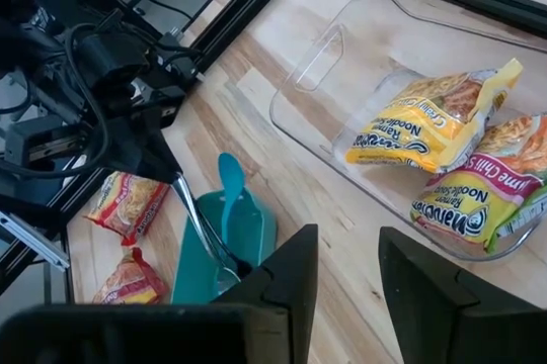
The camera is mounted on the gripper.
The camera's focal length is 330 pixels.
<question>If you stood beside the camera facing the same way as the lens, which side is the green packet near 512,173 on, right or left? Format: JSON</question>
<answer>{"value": "right"}</answer>
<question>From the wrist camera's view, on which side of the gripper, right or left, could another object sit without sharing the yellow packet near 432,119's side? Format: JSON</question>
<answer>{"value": "left"}</answer>
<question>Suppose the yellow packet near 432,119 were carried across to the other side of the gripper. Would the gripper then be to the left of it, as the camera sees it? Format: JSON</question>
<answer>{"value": "no"}</answer>
